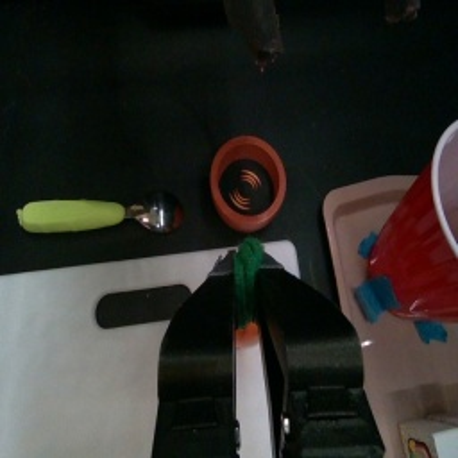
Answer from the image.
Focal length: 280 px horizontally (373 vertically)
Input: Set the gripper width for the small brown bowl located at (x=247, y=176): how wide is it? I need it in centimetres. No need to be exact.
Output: Somewhere near 6 cm.
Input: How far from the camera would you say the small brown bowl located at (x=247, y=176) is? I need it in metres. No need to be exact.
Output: Roughly 0.27 m from the viewpoint.
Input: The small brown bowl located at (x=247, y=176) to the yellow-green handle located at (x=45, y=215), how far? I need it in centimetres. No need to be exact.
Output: 18 cm or so.
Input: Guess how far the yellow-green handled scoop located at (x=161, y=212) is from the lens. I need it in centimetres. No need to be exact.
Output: It's about 26 cm away.
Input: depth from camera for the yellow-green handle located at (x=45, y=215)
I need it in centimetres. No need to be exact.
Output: Maybe 24 cm.
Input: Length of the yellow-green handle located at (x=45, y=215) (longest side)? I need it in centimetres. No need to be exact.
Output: around 9 cm
